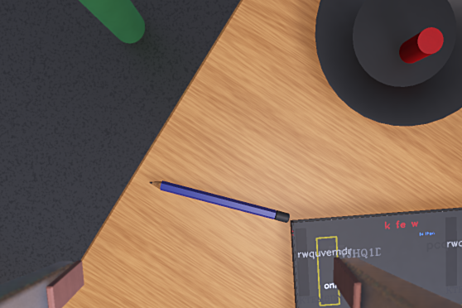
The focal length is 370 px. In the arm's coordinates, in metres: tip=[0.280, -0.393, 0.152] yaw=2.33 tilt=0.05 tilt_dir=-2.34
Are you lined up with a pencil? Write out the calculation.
Pencil: pixel (222, 200)
Going straight down, the gripper lands at: (221, 202)
Error right in the image: about 0.001 m
Error up in the image: about 0.001 m
Image right, in the arm's axes = (cos(yaw), sin(yaw)) = (cos(2.33), sin(2.33)) = (-0.688, 0.725)
Image up, in the arm's axes = (-sin(yaw), cos(yaw)) = (-0.725, -0.688)
Move = error right * image right + error up * image up = 0.001 * (-0.688, 0.725) + 0.001 * (-0.725, -0.688) = (-0.001, 0.000) m
Target = tip + move = (0.280, -0.393) + (-0.001, 0.000) = (0.279, -0.393) m
Length of the move = sqrt((-0.001)^2 + 0.000^2) = 0.001 m
Lined up (within 0.02 m)? 0.001 < 0.02, so yes
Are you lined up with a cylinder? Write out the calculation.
Cylinder: pixel (421, 45)
Going straight down, the gripper lands at: (221, 202)
Error right in the image: about 0.150 m
Error up in the image: about 0.117 m
Image right, in the arm's axes = (cos(yaw), sin(yaw)) = (cos(2.33), sin(2.33)) = (-0.688, 0.725)
Image up, in the arm's axes = (-sin(yaw), cos(yaw)) = (-0.725, -0.688)
Move = error right * image right + error up * image up = 0.150 * (-0.688, 0.725) + 0.117 * (-0.725, -0.688) = (-0.188, 0.028) m
Target = tip + move = (0.280, -0.393) + (-0.188, 0.028) = (0.092, -0.365) m
Length of the move = sqrt((-0.188)^2 + 0.028^2) = 0.190 m
Lined up (within 0.02 m)? 0.190 >= 0.02, so no
